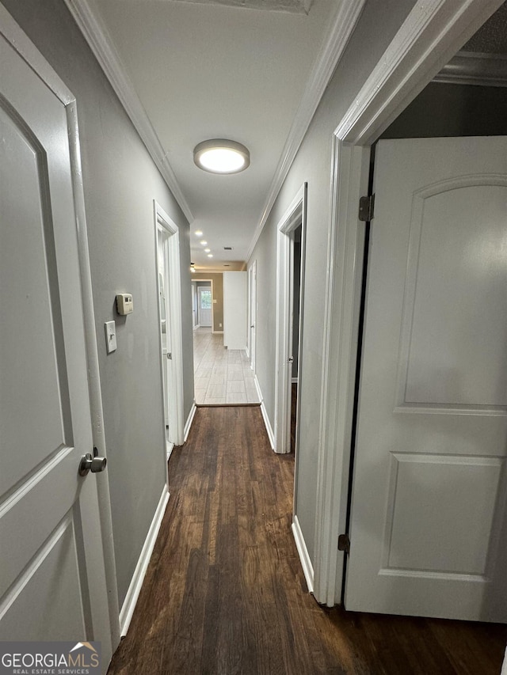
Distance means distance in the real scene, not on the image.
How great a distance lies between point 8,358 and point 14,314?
0.10m

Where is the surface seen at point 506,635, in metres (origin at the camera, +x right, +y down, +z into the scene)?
(1.07, 1.26, 1.17)

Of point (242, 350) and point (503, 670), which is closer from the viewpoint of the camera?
point (503, 670)

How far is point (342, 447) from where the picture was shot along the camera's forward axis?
3.86ft

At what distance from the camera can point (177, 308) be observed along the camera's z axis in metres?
2.54

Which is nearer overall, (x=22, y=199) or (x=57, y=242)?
(x=22, y=199)

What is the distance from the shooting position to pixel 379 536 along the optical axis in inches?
47.9

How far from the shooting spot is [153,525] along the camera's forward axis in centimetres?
167

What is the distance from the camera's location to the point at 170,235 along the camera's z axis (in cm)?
238

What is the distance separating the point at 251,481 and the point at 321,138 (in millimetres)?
2273

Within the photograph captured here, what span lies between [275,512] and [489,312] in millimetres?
1717

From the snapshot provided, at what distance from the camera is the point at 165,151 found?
5.74ft

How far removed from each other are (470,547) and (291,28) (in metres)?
2.13

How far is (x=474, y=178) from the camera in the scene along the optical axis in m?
0.98

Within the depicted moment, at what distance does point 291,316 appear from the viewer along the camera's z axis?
2.37 m

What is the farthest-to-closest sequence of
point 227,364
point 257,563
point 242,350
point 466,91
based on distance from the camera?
1. point 242,350
2. point 227,364
3. point 257,563
4. point 466,91

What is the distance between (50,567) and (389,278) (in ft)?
4.54

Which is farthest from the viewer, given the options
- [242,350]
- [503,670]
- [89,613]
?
[242,350]

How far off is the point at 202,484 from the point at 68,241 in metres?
1.98

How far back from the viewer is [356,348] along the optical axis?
1.13 meters

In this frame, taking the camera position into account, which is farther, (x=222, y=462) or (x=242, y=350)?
(x=242, y=350)

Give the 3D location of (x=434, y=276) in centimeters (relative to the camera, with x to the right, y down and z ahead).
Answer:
(68, -23, 104)

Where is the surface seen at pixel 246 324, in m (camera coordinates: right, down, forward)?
(-0.18, -0.34, 7.39)
